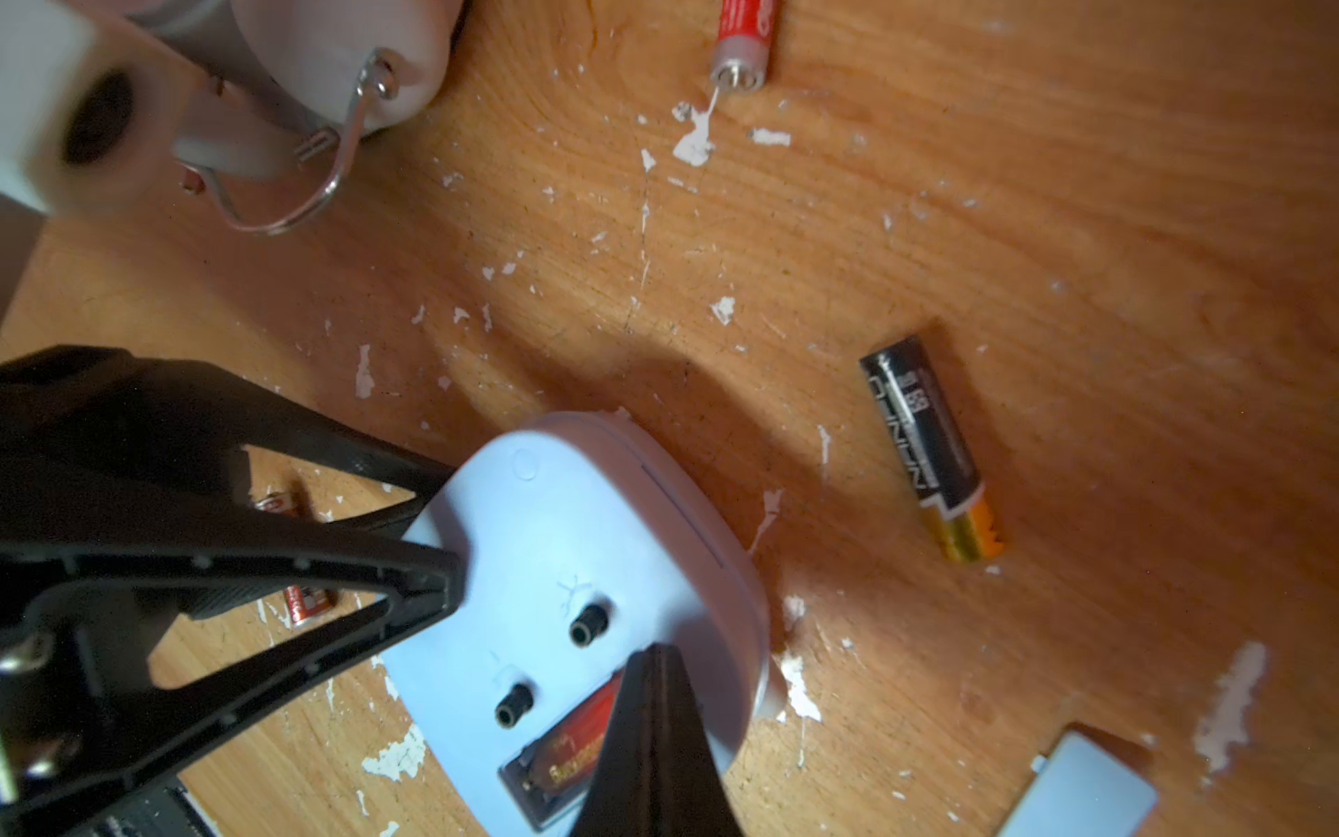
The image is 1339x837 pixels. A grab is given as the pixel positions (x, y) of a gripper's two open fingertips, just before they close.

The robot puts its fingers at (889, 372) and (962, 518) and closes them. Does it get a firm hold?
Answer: No

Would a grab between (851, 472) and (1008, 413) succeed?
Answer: Yes

